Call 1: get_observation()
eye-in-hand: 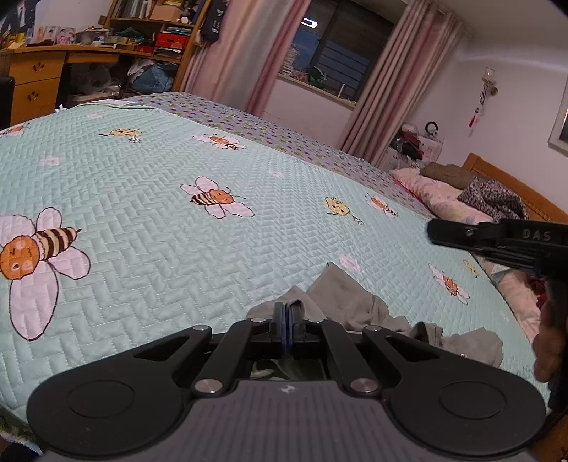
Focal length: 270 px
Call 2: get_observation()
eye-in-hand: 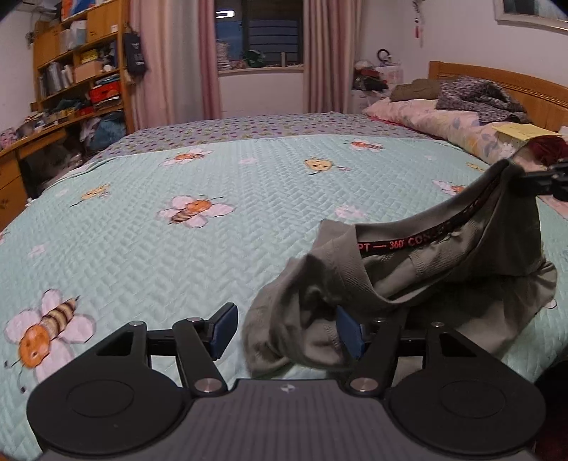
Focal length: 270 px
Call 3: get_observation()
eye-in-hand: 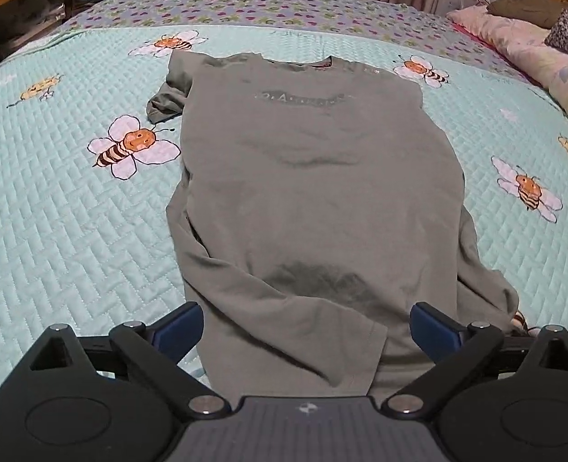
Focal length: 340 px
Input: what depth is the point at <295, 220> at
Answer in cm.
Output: 33.6
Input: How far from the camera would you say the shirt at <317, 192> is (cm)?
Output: 36.4
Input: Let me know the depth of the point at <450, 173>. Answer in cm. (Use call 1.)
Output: 137.6
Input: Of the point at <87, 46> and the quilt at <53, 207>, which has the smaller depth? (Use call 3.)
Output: quilt at <53, 207>
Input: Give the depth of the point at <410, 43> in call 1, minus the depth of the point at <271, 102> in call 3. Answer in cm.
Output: 135.0
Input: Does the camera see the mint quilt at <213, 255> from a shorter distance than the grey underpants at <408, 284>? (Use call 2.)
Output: no
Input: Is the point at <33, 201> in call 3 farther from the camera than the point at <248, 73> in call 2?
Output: no
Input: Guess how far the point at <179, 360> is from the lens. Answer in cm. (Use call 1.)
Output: 6.7
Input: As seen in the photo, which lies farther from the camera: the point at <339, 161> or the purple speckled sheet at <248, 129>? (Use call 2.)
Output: purple speckled sheet at <248, 129>
